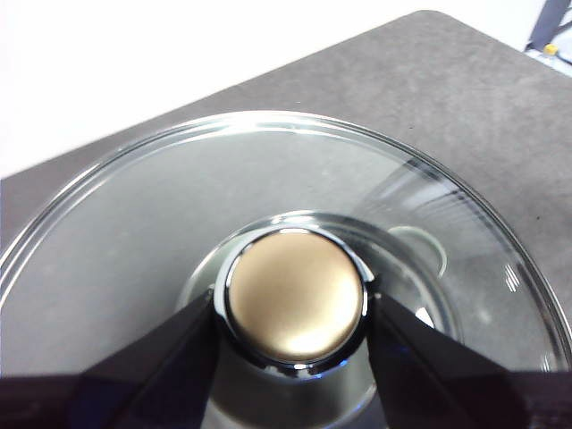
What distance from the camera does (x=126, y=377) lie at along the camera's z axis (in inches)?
2.99

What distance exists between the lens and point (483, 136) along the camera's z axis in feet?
2.298

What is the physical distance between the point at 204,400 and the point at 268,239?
46mm

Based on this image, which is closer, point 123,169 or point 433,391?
point 433,391

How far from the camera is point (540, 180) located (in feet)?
2.079

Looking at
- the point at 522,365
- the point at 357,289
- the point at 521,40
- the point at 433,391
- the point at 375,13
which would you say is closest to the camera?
the point at 433,391

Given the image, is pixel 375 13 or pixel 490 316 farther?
pixel 375 13

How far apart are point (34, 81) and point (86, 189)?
0.515m

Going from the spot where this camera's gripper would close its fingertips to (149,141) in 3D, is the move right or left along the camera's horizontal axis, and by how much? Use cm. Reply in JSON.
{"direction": "left", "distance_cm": 6.5}

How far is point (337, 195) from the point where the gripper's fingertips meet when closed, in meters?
0.080

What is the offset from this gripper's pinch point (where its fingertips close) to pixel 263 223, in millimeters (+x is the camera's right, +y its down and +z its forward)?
(-15, -22, 80)

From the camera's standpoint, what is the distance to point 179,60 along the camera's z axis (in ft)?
2.264

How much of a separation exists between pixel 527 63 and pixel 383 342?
3.055 ft

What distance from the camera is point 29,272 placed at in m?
0.171

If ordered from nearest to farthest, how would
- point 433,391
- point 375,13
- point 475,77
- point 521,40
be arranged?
1. point 433,391
2. point 475,77
3. point 375,13
4. point 521,40

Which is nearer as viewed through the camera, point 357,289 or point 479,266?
point 357,289

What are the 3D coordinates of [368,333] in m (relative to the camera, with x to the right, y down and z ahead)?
(0.022, 0.034, 0.117)

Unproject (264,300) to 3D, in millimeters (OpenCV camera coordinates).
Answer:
(-7, 21, 101)

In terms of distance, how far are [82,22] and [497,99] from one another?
0.705 meters

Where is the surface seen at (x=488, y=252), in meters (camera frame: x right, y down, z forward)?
(0.084, 0.016, 0.176)

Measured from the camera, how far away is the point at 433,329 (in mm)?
98

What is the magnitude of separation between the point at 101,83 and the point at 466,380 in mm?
693

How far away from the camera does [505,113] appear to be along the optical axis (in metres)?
0.737

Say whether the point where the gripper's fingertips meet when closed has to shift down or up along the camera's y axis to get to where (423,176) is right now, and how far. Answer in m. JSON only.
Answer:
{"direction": "up", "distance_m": 0.045}

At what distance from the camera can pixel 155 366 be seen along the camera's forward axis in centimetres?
8.2

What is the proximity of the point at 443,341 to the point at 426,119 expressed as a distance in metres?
0.699

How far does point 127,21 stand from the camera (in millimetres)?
602
